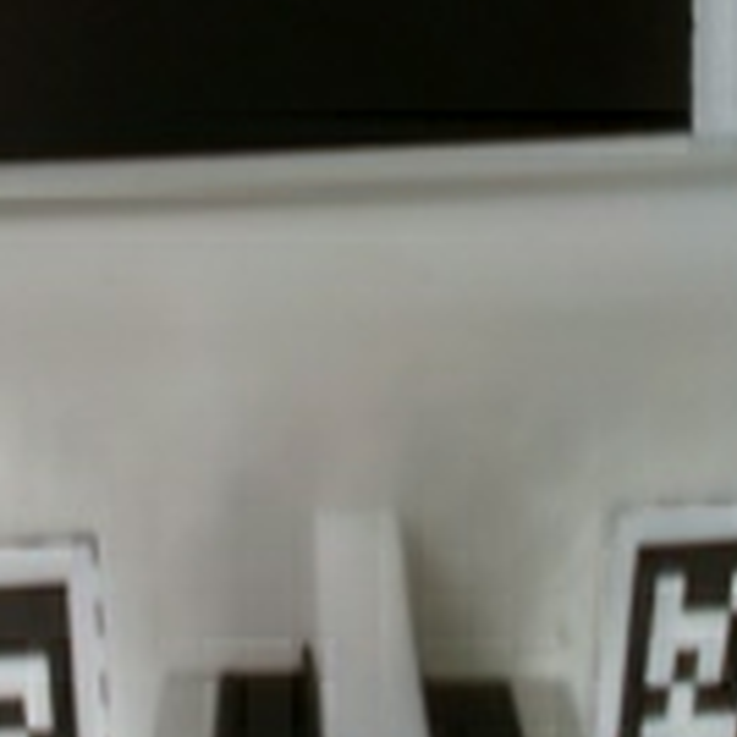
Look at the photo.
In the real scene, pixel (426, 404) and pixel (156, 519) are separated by 1.3 inches, point to point.
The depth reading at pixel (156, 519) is 4.2 inches.
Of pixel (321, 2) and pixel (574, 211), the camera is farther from pixel (321, 2).
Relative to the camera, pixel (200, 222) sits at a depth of 3.8 inches.
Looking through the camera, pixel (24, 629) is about 4.3 inches away.
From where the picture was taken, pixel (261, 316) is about 4.0 inches away.
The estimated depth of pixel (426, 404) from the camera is 4.2 inches.
